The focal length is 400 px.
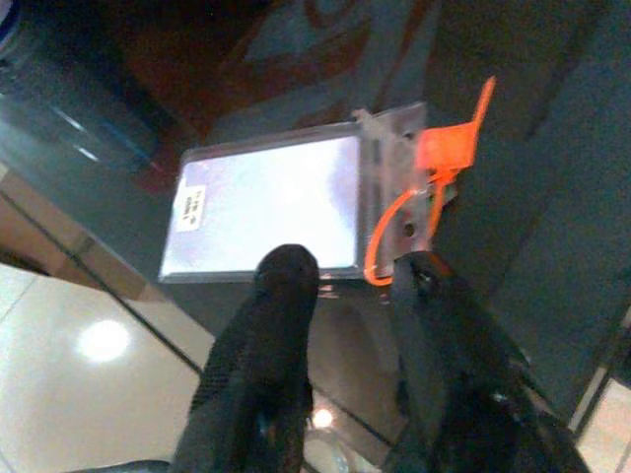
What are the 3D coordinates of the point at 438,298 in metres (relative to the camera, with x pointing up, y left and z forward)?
(-0.011, -0.022, 0.075)

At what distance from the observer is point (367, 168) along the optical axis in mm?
138

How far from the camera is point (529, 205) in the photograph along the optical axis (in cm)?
13.5

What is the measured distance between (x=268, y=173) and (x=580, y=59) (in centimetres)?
12.5

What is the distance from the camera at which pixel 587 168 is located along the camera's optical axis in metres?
0.135

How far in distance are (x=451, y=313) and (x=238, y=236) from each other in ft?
0.314

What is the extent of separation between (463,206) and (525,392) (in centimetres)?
8.9

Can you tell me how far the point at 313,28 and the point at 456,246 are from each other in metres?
0.133

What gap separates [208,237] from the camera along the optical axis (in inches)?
6.06

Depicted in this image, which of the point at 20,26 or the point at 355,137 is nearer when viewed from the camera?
the point at 355,137

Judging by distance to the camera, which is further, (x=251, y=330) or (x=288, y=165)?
(x=288, y=165)

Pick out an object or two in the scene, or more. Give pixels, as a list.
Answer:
- clear card sleeve [276, 201]

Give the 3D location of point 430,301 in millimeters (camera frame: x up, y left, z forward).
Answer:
(-12, -21, 76)

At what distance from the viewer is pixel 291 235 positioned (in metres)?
0.141

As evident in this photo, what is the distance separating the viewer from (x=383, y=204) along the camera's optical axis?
0.435 feet

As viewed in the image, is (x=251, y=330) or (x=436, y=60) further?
(x=436, y=60)

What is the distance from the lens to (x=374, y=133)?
141 millimetres

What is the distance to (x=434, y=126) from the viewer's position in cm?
15.6
